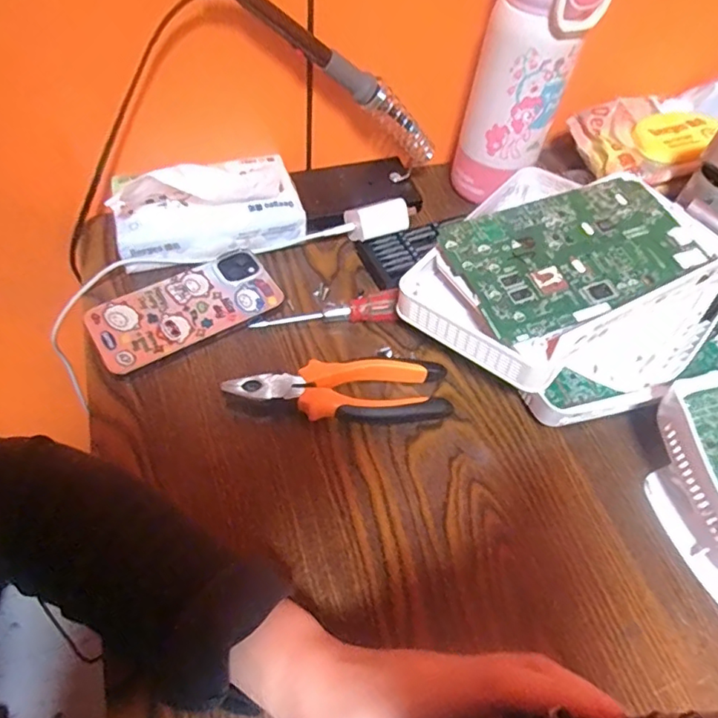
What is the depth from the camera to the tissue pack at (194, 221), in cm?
43.7
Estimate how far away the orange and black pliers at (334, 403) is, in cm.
38.5
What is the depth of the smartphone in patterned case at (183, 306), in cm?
42.7
